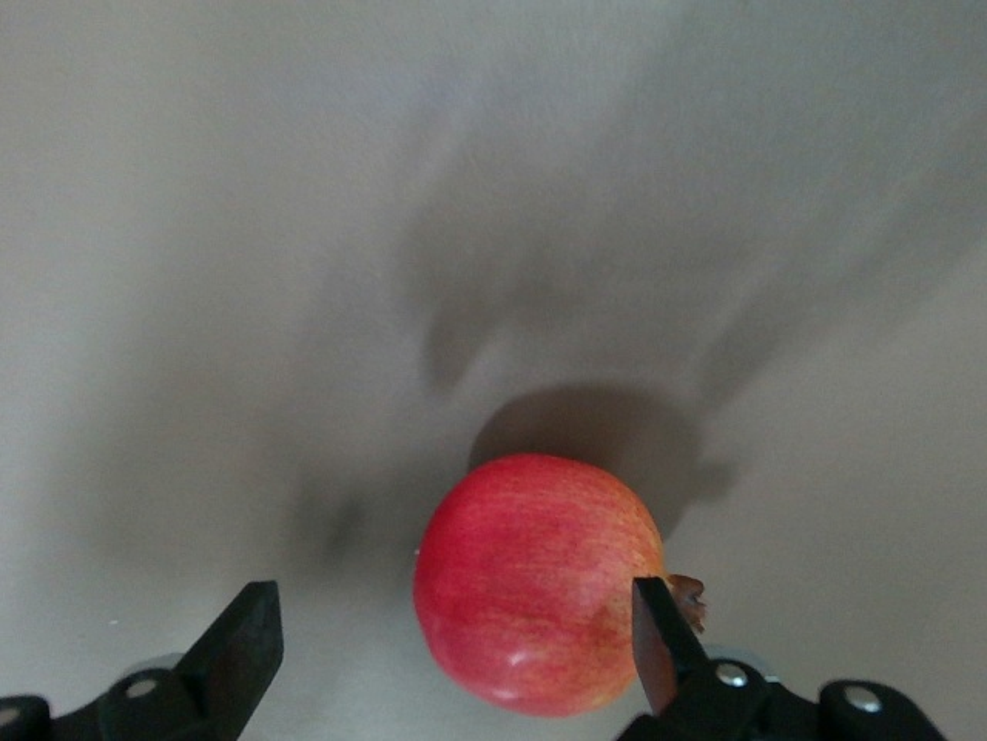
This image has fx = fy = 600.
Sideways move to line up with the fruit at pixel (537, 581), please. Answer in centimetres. Right 2.1 cm
